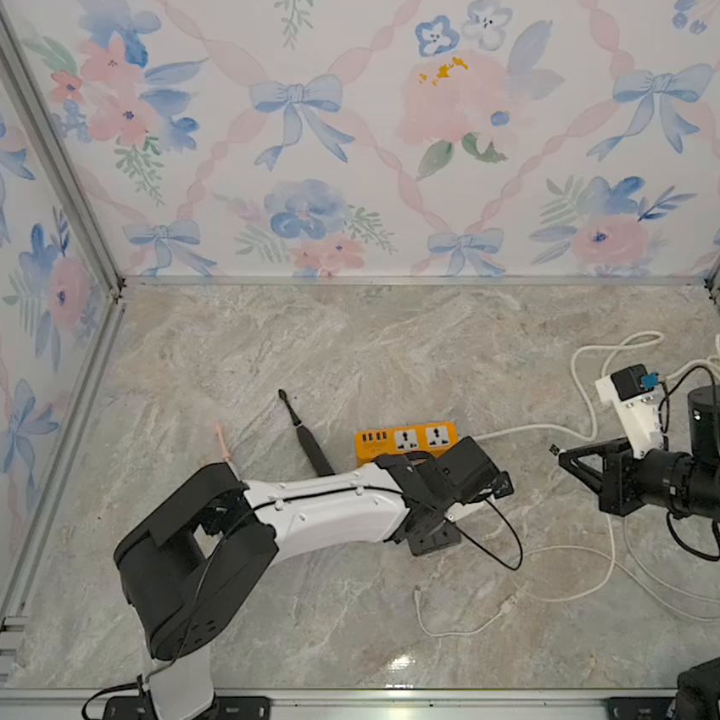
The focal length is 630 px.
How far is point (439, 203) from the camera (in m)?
1.128
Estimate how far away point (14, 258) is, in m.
0.965
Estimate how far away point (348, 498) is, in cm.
58.2
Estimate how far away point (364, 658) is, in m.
0.814
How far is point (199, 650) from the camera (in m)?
0.503
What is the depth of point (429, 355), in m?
1.121
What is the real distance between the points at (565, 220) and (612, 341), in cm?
23.7
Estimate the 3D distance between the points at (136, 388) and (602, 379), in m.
0.766
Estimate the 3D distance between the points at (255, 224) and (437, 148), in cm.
35.9
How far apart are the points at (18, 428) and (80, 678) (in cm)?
37.3
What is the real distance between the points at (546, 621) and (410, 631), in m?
0.181
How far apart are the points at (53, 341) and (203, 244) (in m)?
0.316
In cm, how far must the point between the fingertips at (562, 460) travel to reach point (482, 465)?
10.3
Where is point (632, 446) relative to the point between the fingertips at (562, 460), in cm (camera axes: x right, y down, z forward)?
4.4, -3.0, -9.1
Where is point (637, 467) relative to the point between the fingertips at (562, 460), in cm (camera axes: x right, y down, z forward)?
4.9, -0.9, -9.4
